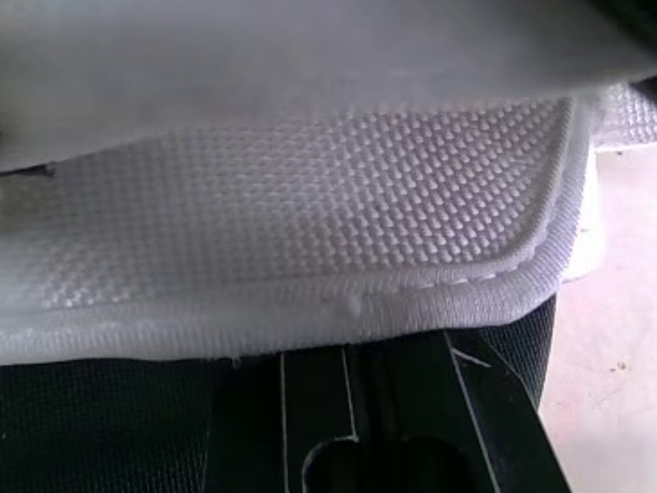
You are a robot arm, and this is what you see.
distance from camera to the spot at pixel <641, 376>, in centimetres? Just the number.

14.8

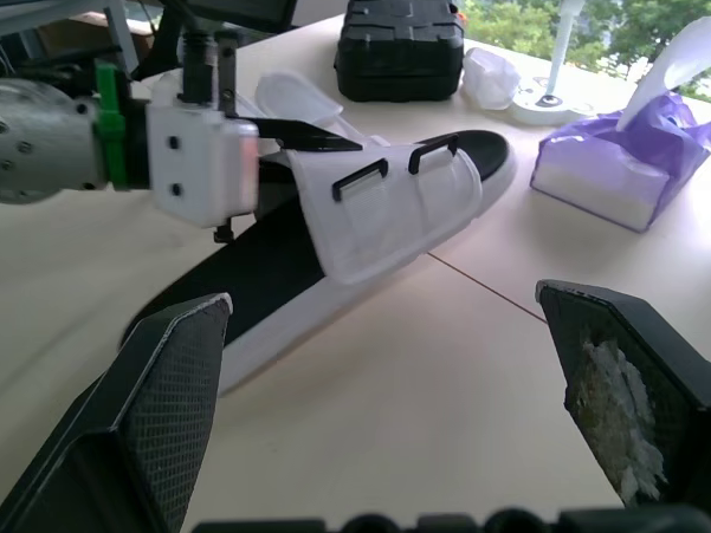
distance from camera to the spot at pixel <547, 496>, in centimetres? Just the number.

19.4

